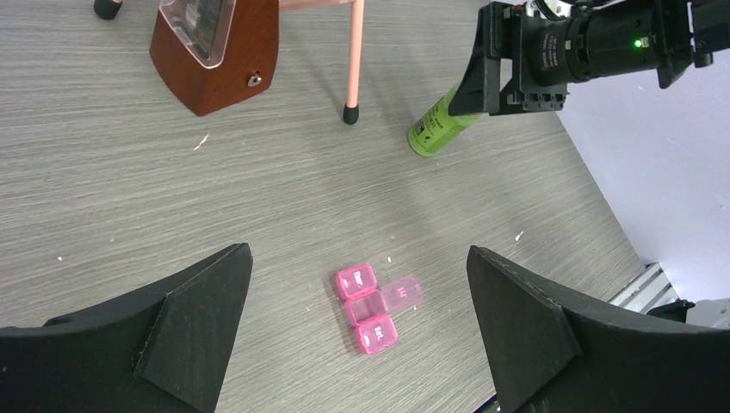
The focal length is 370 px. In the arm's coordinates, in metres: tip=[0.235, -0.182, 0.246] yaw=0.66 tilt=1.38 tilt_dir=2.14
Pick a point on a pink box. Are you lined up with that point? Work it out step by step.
Pink box: pixel (376, 335)
Where the gripper would land if lowered straight down: (245, 335)
Offset right in the image ≈ 0.121 m
Offset up in the image ≈ 0.006 m
Image right, in the arm's axes = (cos(yaw), sin(yaw)) = (cos(0.66), sin(0.66)) = (0.790, 0.613)
Image up, in the arm's axes = (-sin(yaw), cos(yaw)) = (-0.613, 0.790)
Move = offset right × image right + offset up × image up = 0.121 × (0.790, 0.613) + 0.006 × (-0.613, 0.790) = (0.092, 0.079) m
Target = tip + move = (0.235, -0.182) + (0.092, 0.079) = (0.327, -0.103) m
Distance to move = √(0.092² + 0.079²) = 0.121 m
Lined up (within 0.02 m)? 0.121 ≥ 0.02, so no
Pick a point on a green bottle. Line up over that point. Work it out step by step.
Green bottle: pixel (434, 131)
Where the gripper would land if lowered straight down: (245, 335)
Offset right in the image ≈ 0.188 m
Offset up in the image ≈ 0.258 m
Image right, in the arm's axes = (cos(yaw), sin(yaw)) = (cos(0.66), sin(0.66)) = (0.790, 0.613)
Image up, in the arm's axes = (-sin(yaw), cos(yaw)) = (-0.613, 0.790)
Move = offset right × image right + offset up × image up = 0.188 × (0.790, 0.613) + 0.258 × (-0.613, 0.790) = (-0.010, 0.319) m
Target = tip + move = (0.235, -0.182) + (-0.010, 0.319) = (0.225, 0.137) m
Distance to move = √((-0.010)² + 0.319²) = 0.319 m
Lined up already (within 0.02 m)? 0.319 ≥ 0.02, so no
